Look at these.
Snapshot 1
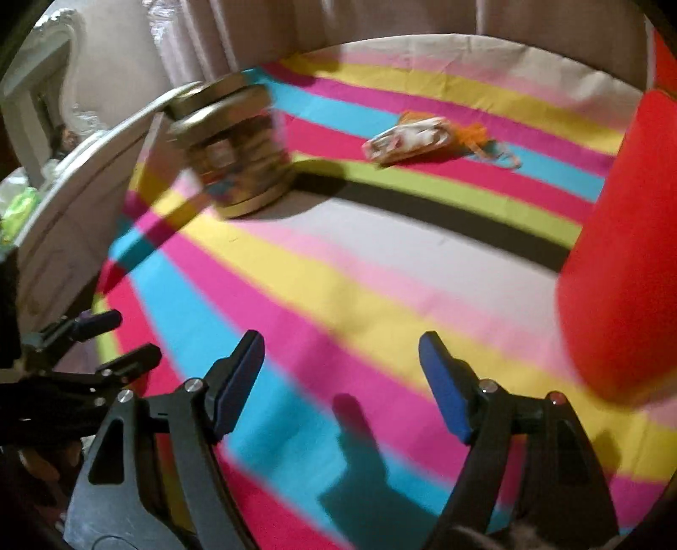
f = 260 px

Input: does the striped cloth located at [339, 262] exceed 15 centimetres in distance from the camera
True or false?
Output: True
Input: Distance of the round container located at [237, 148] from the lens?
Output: 24.6 centimetres
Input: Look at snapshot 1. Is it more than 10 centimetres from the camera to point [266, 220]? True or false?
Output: True
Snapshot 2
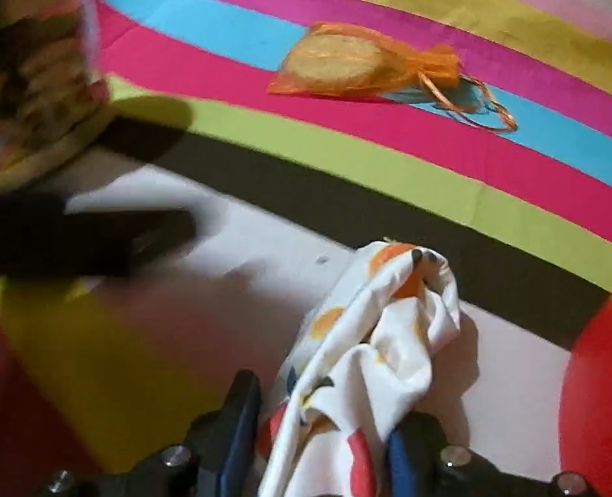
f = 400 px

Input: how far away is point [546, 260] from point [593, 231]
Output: 4.6 centimetres
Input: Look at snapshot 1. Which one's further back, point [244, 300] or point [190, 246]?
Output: Point [190, 246]
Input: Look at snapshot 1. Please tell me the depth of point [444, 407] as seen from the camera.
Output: 8.0 centimetres
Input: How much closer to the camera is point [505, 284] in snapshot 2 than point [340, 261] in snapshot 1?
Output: 6.3 centimetres
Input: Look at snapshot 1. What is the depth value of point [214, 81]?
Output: 21.1 centimetres
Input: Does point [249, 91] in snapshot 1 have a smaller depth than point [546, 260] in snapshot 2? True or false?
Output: False
